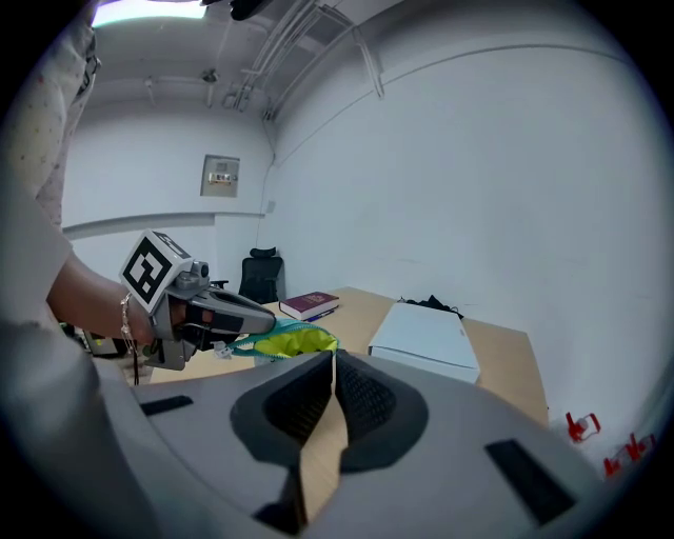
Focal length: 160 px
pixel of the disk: not found
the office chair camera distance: 68.6 inches
